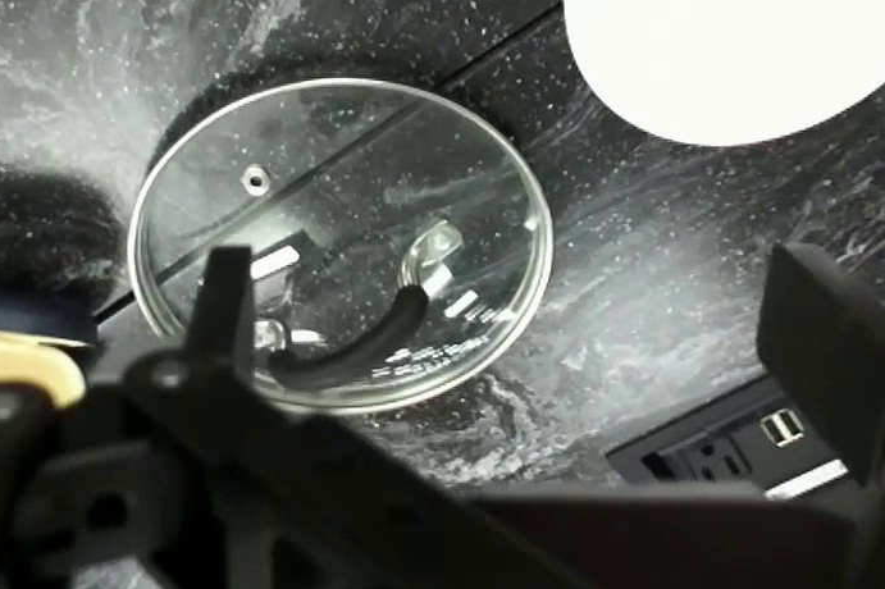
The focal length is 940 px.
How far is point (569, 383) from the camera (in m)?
0.434
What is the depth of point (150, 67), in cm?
34.1
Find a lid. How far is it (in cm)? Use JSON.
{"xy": [341, 174], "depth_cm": 36.7}
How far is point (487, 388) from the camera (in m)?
0.435
